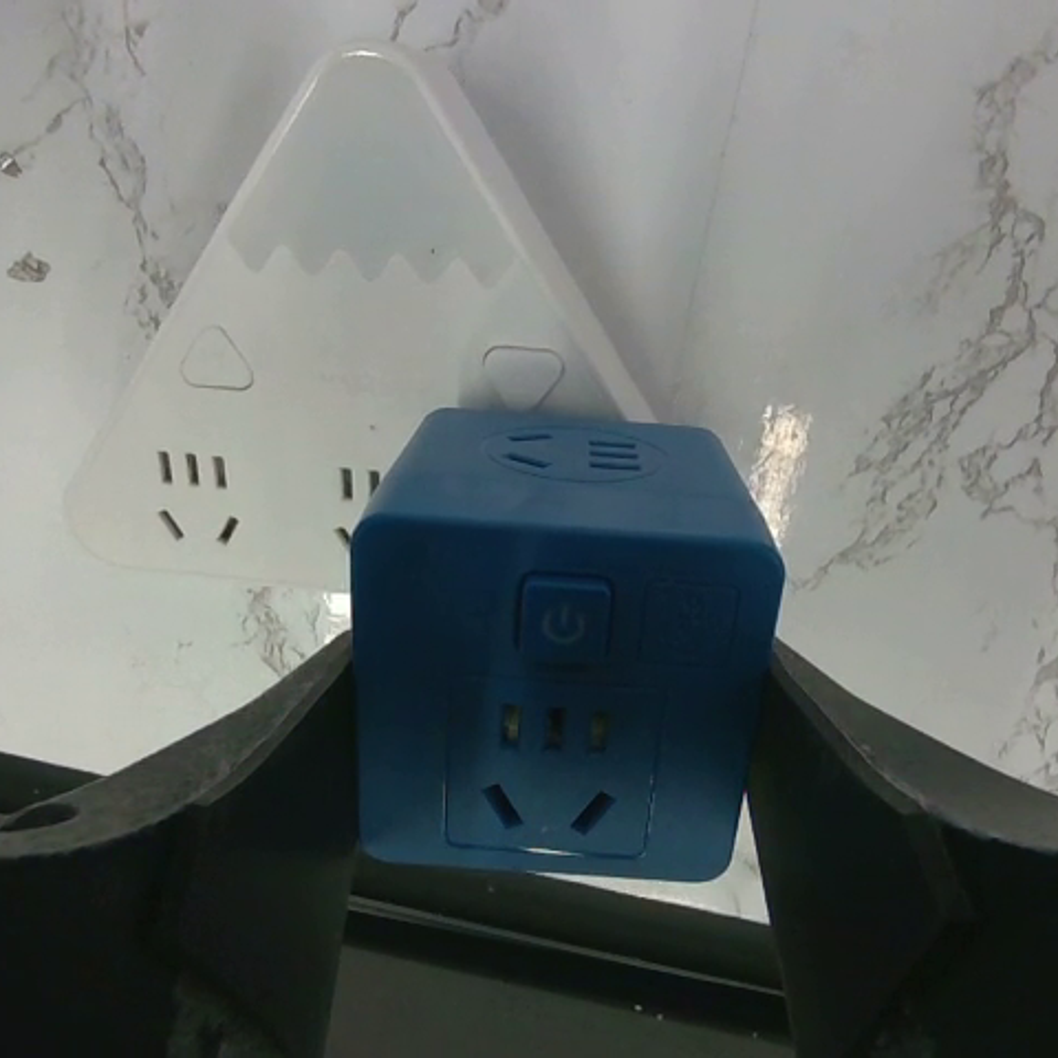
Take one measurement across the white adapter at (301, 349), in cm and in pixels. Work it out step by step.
Actual span ≈ 12.2 cm
Endpoints: (69, 487), (532, 213)
Apparent span = sqrt((532 - 69)^2 + (487 - 213)^2) = 538 px
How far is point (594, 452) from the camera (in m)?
0.147
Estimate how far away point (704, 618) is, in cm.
11.7
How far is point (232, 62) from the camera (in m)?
0.205
